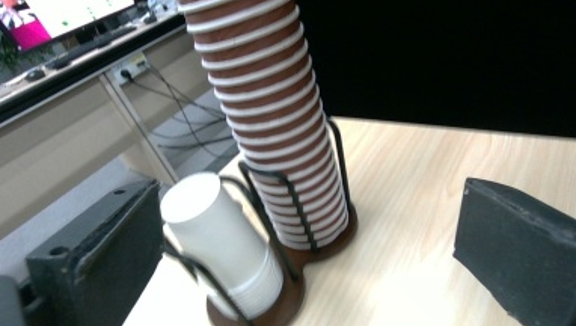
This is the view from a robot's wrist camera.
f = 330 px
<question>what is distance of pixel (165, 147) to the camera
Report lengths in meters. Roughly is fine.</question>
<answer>2.11 meters</answer>
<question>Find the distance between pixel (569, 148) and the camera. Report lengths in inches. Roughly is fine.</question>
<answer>15 inches</answer>
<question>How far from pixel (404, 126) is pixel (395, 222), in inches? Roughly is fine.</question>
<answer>7 inches</answer>
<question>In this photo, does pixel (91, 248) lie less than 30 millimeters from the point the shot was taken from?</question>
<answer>No</answer>
